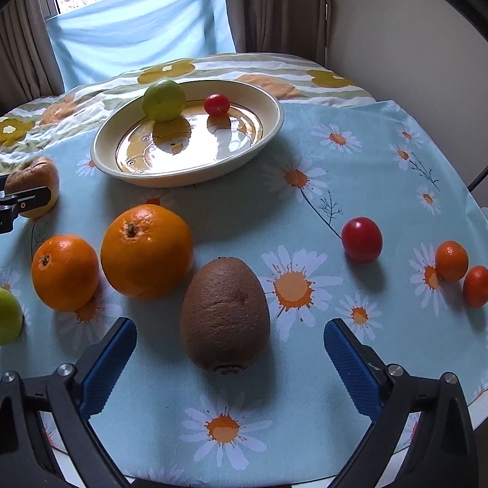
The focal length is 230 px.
Prompt: Tell me how far into the scene the bowl sits, measured from the camera. A rough figure will do.
Response: The depth is 8 inches.

Prompt: how wide would u say the kiwi is
A rough figure will do.
Response: Maybe 2 inches.

